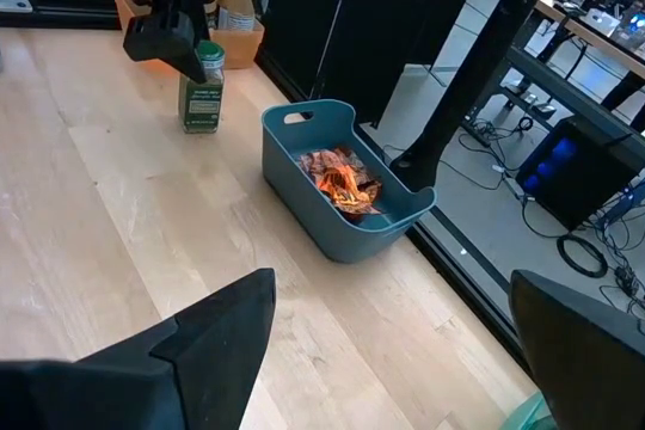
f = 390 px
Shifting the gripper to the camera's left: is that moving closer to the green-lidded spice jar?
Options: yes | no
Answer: yes
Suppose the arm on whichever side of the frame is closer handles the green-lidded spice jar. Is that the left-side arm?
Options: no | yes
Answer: yes
